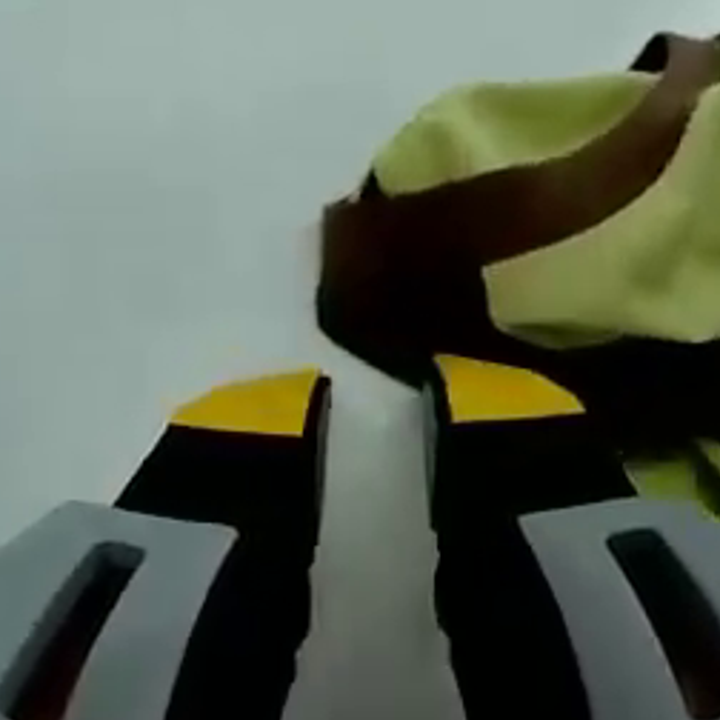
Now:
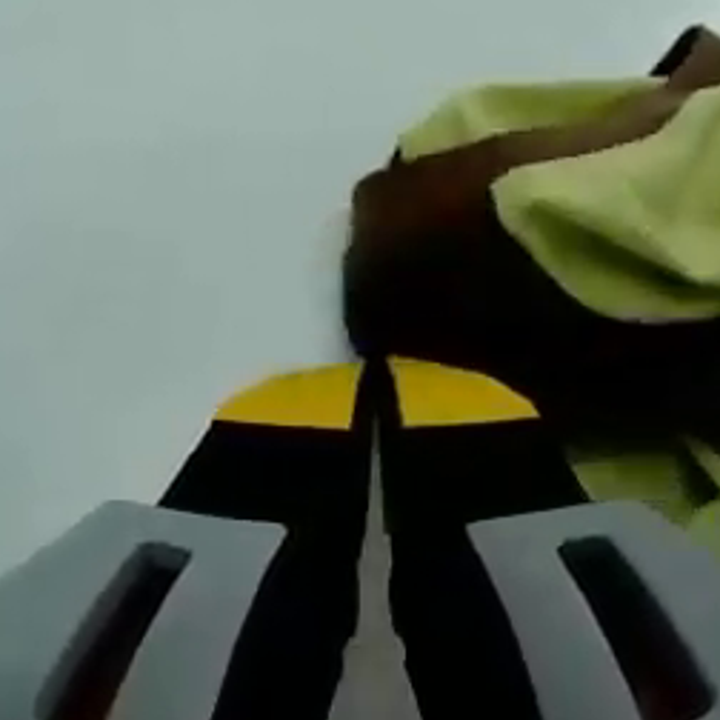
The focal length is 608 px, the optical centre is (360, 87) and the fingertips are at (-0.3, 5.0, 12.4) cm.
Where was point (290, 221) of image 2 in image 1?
[275, 218]
